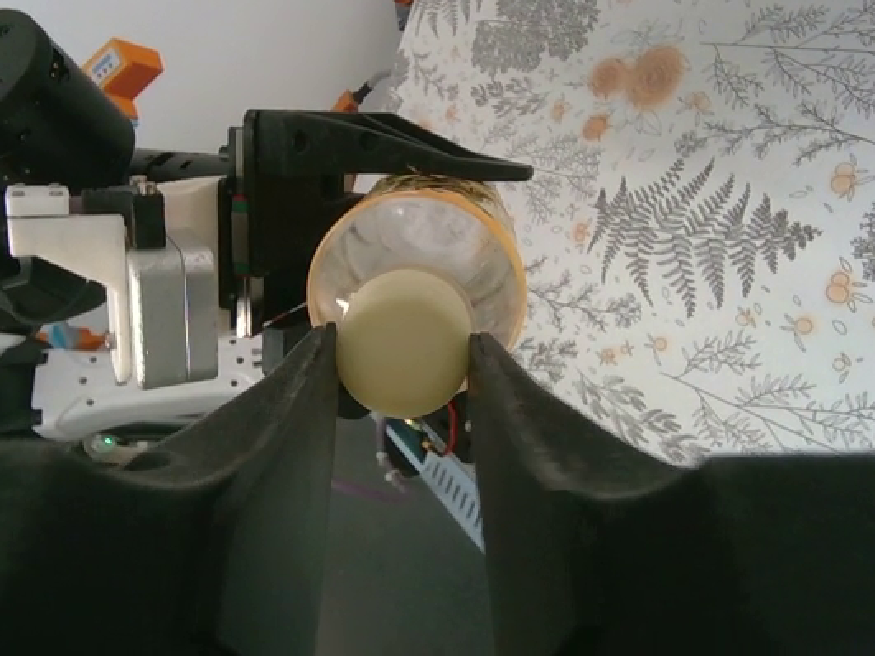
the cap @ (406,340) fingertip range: 6 mm
